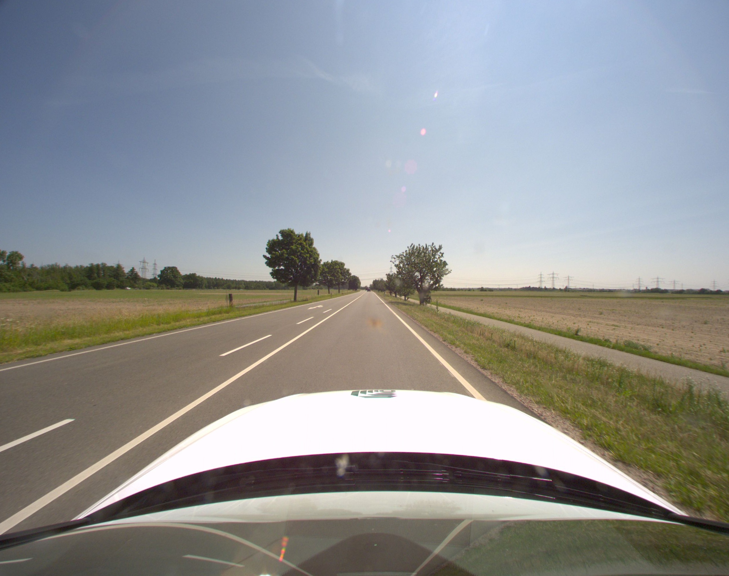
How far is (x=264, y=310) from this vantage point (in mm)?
20629

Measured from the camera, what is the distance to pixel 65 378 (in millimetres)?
4920

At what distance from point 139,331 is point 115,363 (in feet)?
18.3

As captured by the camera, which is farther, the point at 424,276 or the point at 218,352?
the point at 424,276

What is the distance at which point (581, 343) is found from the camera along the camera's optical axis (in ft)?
43.7

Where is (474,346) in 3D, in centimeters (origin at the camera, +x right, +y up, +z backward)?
(276, -156, -717)

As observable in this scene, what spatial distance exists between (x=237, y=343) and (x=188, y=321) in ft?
24.9

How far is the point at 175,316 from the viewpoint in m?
13.4

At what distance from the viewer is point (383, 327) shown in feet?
35.1

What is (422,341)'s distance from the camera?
7.82m

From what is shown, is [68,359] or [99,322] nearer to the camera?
[68,359]

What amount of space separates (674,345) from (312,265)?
33.9m

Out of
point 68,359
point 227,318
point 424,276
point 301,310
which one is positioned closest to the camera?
point 68,359

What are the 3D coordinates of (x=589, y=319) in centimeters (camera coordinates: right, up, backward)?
(1961, -293, -2432)

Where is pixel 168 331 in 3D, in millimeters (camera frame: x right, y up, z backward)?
(-7733, -1721, -10503)

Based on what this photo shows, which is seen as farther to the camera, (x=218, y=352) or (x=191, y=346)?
(x=191, y=346)

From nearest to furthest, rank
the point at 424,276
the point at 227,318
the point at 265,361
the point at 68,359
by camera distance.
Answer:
1. the point at 265,361
2. the point at 68,359
3. the point at 227,318
4. the point at 424,276

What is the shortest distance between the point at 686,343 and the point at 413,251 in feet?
65.7

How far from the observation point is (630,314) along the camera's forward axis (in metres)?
27.8

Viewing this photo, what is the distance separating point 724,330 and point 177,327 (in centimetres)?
3159

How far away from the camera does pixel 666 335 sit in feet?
51.9

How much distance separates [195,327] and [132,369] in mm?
6610

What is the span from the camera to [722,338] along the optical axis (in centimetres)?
1504
